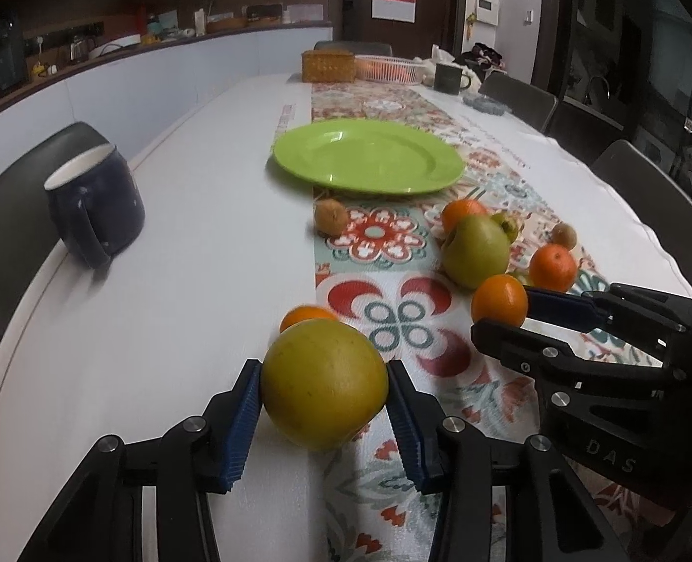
The distance separating the surface at column 376, row 170 and the surface at column 69, row 316 is roughly 33cm.
The segment joining the surface at column 283, row 218 and the surface at column 214, row 206 has a length of 8cm.
The distance between the lens and the surface at column 69, row 316 is 17cm.
The camera is separated from the surface at column 472, row 123 by 55cm.
In the comparison between the surface at column 497, row 217 and the surface at column 376, row 170, the closer to the camera is the surface at column 497, row 217.
The image puts the surface at column 283, row 218 at a depth of 26cm.
